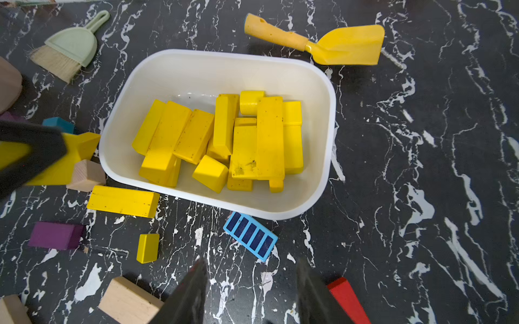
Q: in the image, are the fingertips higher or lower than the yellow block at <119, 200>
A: Lower.
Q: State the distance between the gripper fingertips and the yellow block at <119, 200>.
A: 21.8 cm.
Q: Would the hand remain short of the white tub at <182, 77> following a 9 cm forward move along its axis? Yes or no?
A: Yes.
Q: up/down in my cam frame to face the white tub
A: Up.
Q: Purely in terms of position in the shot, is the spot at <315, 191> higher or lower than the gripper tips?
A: Higher.
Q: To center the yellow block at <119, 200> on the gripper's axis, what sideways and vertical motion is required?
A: 17.0 cm left, 5.5 cm down.
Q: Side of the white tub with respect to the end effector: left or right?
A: Left.
